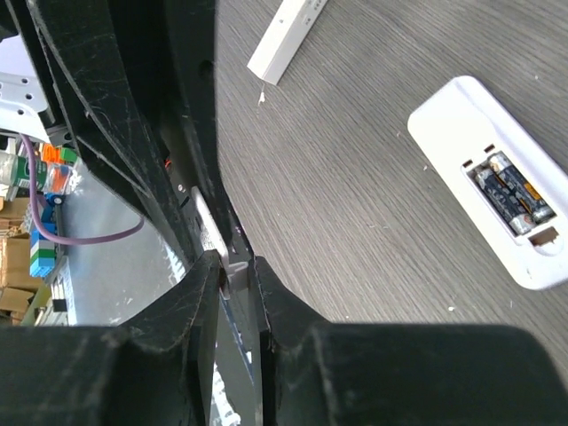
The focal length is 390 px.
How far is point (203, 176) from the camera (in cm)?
16.4
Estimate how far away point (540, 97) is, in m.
0.220
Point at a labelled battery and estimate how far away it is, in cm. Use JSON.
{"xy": [517, 184], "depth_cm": 20.7}
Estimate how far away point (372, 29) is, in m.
0.312
